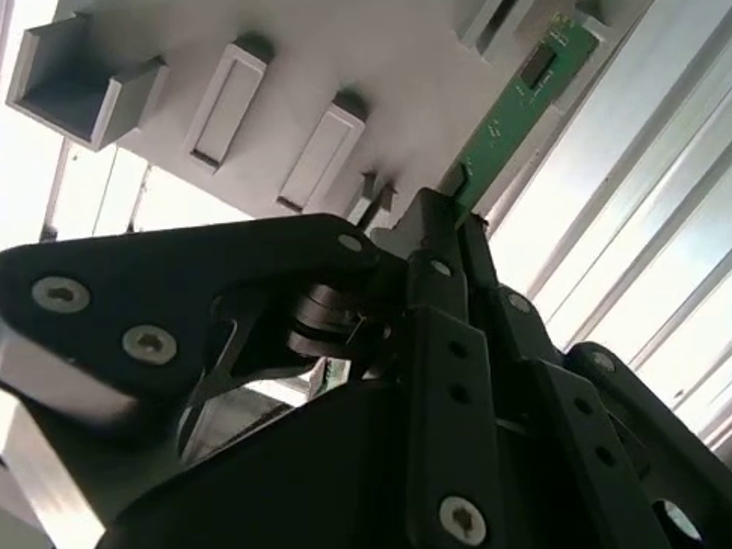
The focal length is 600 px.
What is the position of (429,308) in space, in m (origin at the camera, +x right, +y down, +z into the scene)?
(0.011, 0.006, 0.100)

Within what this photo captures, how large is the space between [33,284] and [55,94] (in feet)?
0.678

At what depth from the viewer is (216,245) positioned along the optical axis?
99 mm

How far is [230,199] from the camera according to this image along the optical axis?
0.954 feet

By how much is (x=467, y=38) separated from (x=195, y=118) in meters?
0.122

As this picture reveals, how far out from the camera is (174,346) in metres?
0.078

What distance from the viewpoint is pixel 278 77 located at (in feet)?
0.850

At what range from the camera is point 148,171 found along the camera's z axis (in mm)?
297

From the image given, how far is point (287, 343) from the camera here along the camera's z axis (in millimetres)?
114

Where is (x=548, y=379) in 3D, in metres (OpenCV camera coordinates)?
(0.031, 0.018, 0.099)

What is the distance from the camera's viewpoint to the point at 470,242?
0.491ft

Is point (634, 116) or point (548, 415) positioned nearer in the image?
point (548, 415)

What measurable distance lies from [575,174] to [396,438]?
23.0cm

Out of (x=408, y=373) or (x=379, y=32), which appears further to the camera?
(x=379, y=32)

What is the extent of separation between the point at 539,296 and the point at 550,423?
0.233m

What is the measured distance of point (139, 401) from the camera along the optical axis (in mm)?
71

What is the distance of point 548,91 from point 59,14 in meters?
0.213

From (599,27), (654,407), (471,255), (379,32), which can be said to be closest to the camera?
(654,407)

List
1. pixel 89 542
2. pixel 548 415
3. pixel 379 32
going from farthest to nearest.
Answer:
pixel 379 32 → pixel 548 415 → pixel 89 542

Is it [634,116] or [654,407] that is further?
[634,116]

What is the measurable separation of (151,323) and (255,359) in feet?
0.110

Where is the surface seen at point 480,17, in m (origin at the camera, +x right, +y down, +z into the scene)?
(0.043, -0.097, 0.220)

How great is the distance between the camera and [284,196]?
0.922ft
